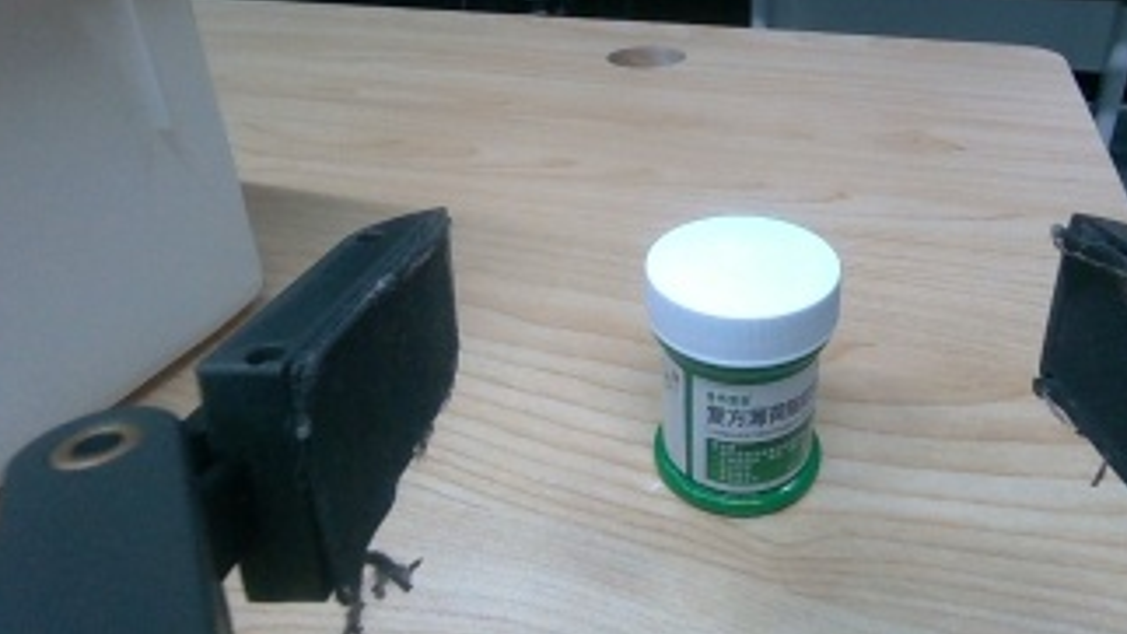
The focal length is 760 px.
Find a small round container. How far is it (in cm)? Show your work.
Location: (740, 271)
Endpoints: (742, 218), (742, 513)
Size in pixels = 513 − 218 = 295 px
Actual size ≈ 6.5 cm
Depth = focal length × actual size ÷ size in pixels = 760 × 6.5 ÷ 295 = 16.7 cm
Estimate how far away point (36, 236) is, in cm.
17.0
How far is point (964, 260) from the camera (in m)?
0.261
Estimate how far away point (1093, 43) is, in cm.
149.8
